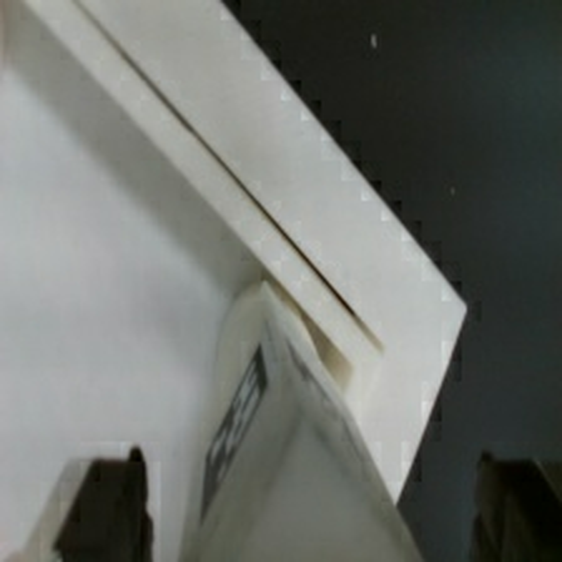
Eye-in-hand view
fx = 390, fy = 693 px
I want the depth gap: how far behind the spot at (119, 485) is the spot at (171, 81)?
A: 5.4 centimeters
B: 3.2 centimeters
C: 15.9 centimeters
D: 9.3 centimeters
B

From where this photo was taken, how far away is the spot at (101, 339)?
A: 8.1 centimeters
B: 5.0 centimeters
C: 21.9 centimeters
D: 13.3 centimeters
D

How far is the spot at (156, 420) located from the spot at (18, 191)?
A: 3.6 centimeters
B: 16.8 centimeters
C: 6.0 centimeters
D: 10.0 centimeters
C

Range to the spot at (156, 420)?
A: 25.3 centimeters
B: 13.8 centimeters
B

